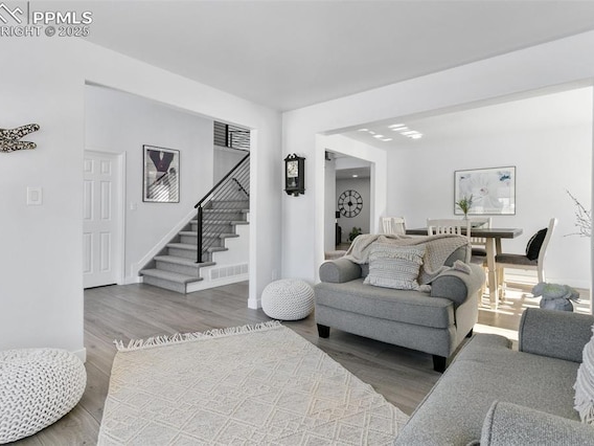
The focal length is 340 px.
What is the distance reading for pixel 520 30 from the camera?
243 cm

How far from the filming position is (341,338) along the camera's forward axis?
10.0ft

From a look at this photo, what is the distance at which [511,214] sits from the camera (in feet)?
18.1

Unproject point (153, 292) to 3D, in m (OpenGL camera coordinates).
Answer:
(-1.98, -0.96, -4.69)

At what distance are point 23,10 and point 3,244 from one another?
150 centimetres

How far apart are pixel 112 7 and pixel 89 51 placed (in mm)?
541

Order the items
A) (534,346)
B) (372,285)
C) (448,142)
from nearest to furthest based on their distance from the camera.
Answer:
1. (534,346)
2. (372,285)
3. (448,142)

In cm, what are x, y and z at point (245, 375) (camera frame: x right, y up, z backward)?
(-35, -104, -233)

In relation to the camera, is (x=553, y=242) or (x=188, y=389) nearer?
(x=188, y=389)

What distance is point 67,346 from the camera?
7.99ft

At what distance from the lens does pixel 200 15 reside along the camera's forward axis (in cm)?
224

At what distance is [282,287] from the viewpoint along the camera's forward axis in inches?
142

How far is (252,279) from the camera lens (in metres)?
4.08

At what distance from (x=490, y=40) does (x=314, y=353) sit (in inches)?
108

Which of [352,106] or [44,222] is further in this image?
[352,106]

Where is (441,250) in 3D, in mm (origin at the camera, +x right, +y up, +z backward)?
(1272, -243, -2994)

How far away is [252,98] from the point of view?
3.85 metres

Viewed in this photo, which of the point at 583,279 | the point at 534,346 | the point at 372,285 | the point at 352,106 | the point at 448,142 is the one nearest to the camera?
the point at 534,346

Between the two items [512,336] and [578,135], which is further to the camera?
[578,135]

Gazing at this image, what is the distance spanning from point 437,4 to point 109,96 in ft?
15.2

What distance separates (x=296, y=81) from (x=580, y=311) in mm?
3882

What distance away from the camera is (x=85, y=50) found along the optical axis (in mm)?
2516

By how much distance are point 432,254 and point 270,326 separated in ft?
5.46
